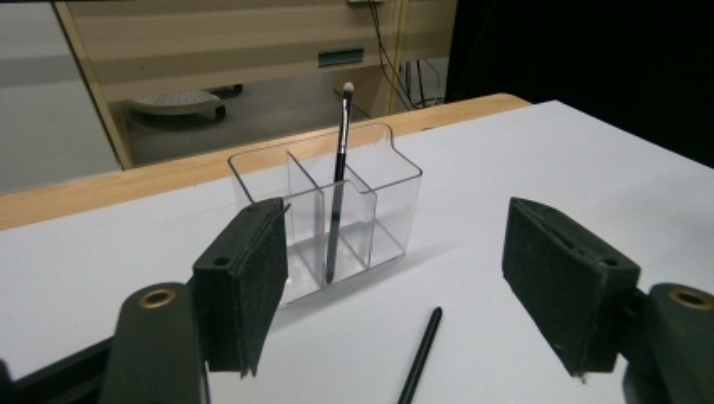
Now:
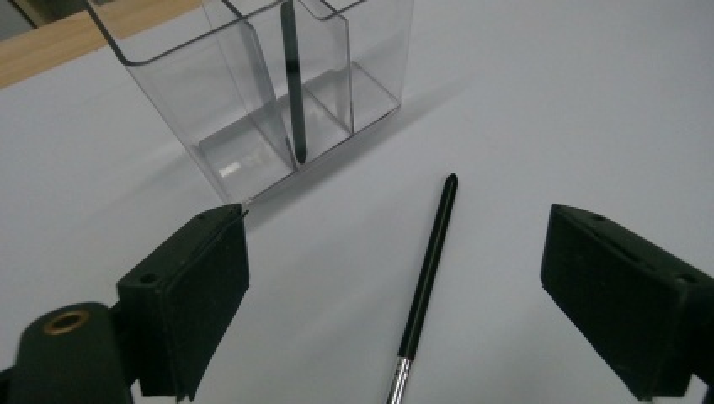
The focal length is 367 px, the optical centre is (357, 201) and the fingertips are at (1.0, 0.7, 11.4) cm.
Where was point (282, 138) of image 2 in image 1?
[320, 262]
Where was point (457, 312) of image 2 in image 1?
out of view
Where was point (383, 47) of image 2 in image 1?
[396, 212]
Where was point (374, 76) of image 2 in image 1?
[388, 230]
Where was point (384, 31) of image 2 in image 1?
[399, 203]
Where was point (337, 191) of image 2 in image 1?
[351, 308]
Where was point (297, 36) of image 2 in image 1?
[344, 199]
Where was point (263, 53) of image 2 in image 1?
[325, 206]
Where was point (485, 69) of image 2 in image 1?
[470, 236]
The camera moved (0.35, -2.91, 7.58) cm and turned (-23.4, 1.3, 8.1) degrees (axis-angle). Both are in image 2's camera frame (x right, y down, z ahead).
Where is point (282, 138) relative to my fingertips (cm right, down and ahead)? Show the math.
Match in image 1: (320, 262)
Lens distortion: small
Without the rotation = (320, 262) rotated by (23.4, -1.3, -8.1) degrees = (309, 116)
Parallax in x = 309 - 282 = 27 px
Pixels from centre = 309 - 357 = -48 px
Depth = (focal length * move right - pixels from centre * move ahead) / parallax = (367 * 0.35 - (-48) * 7.58) / 27 = (128.45 - (-363.84)) / 27 = 492.29 / 27 = 18.2 cm
Right of the camera = (x - centre x) * depth / focal length = (282 - 357) * 18.2 / 367 = -3.7 cm
Down from the camera = (y - centre y) * depth / focal length = (138 - 201) * 18.2 / 367 = -3.1 cm
Offset = (right, down, depth) - fingertips = (-3.7, -3.1, 18.2) - (1.0, 0.7, 11.4) = (-4.7, -3.8, 6.8) cm
Between the fingers? no
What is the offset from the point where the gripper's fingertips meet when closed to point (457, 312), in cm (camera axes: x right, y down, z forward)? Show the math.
Match in image 1: out of view, so can't triangulate
Estimated depth ≈ 17.5 cm
Right of the camera = (x - centre x) * depth / focal length = (457 - 357) * 17.5 / 367 = 4.8 cm
Down from the camera = (y - centre y) * depth / focal length = (312 - 201) * 17.5 / 367 = 5.3 cm
Offset = (right, down, depth) - fingertips = (4.8, 5.3, 17.5) - (1.0, 0.7, 11.4) = (3.8, 4.6, 6.1) cm
Between the fingers? no
